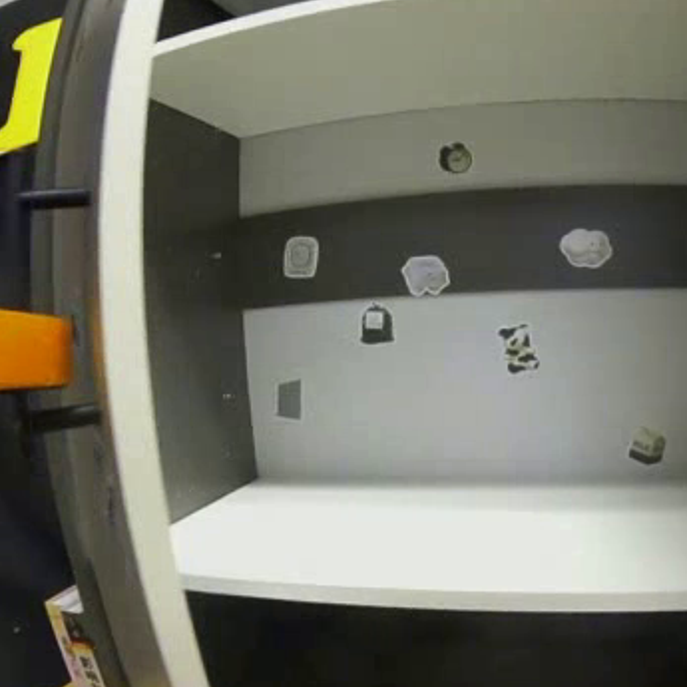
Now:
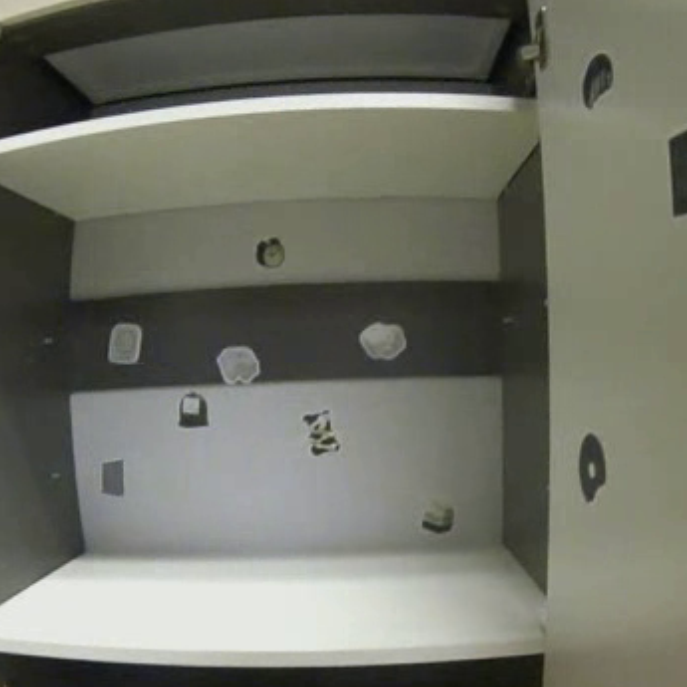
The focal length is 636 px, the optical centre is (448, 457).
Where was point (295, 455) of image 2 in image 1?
[489, 373]
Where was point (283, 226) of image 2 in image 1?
[466, 129]
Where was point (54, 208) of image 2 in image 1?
[218, 124]
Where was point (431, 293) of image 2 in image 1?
[636, 198]
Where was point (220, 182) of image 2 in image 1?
[393, 82]
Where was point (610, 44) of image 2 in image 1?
out of view
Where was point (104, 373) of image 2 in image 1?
[279, 288]
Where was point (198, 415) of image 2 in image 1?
[381, 330]
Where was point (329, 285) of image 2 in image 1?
[522, 190]
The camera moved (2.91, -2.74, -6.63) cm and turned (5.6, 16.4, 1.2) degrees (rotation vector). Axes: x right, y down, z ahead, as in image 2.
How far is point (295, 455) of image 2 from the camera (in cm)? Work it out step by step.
Match in image 1: (489, 373)
Lens distortion: too large to triangulate
Estimated depth ≈ 68.6 cm
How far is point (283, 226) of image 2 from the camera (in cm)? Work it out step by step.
Match in image 1: (466, 129)
Lens distortion: too large to triangulate
Estimated depth ≈ 65.2 cm
